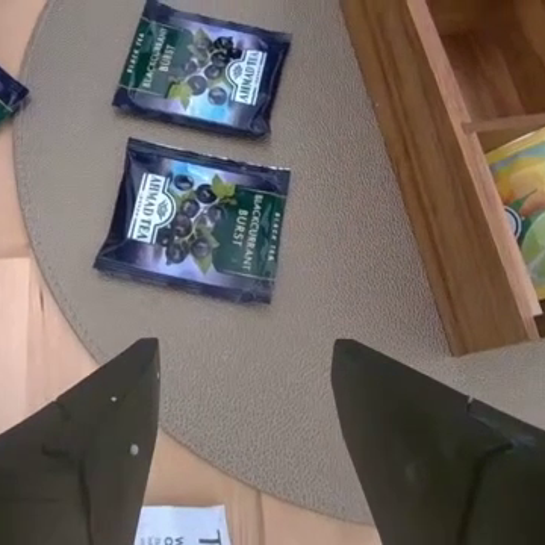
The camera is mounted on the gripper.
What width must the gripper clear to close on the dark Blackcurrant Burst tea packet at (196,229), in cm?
about 7.3 cm

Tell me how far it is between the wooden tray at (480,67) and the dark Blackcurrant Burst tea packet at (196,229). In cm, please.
about 16.9 cm

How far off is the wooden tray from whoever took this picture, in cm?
about 24.6 cm

